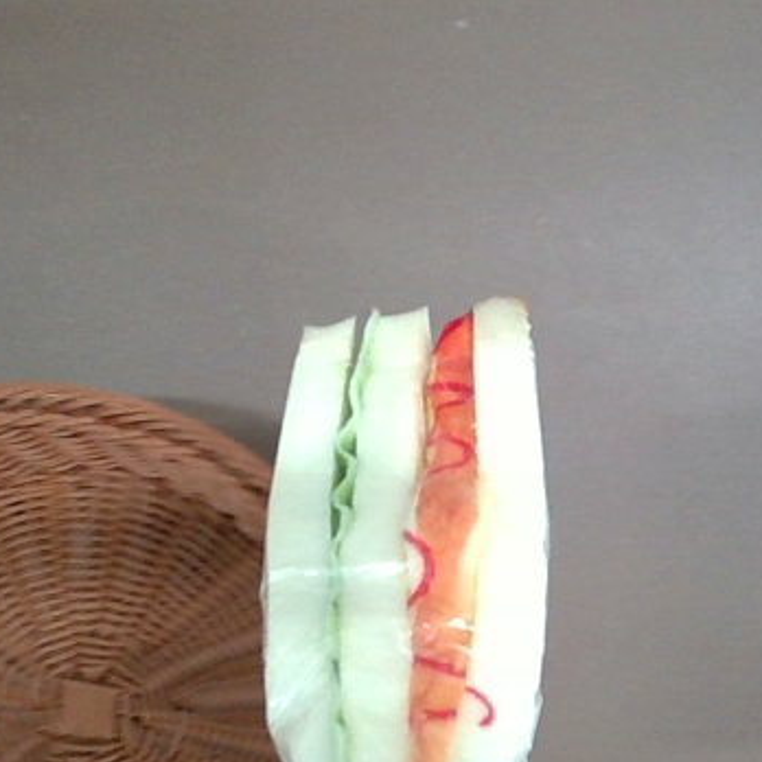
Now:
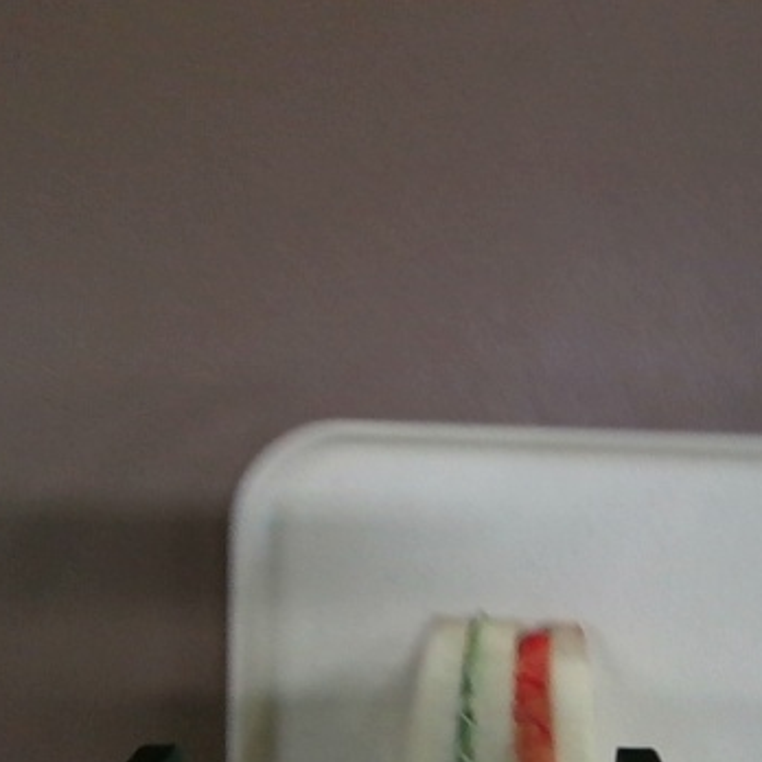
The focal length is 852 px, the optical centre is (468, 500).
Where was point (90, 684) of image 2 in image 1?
out of view
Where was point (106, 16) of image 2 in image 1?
out of view
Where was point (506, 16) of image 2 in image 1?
out of view
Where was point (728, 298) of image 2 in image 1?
out of view
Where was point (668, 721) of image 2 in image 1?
out of view
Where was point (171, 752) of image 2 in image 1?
on the gripper
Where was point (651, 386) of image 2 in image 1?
out of view
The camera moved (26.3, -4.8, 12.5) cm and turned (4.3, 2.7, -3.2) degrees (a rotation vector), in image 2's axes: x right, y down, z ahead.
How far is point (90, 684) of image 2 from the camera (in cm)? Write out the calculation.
Match in image 1: out of view, so can't triangulate
Estimated depth ~ 26.9 cm
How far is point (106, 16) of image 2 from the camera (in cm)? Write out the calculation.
Match in image 1: out of view, so can't triangulate
Estimated depth ~ 25.9 cm
